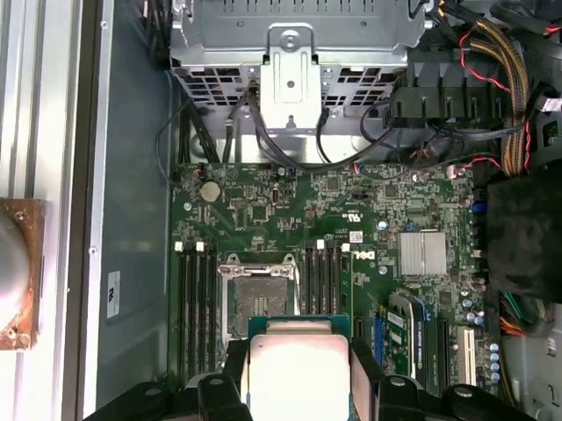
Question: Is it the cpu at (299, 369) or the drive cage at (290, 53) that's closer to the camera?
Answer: cpu

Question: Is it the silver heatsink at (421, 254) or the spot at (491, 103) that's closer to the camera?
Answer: spot at (491, 103)

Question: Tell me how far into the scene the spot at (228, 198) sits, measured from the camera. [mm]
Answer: 351

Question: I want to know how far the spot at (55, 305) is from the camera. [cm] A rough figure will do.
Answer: 36

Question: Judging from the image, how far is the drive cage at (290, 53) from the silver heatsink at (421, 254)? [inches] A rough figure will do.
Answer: 9

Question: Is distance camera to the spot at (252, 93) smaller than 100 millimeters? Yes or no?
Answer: No

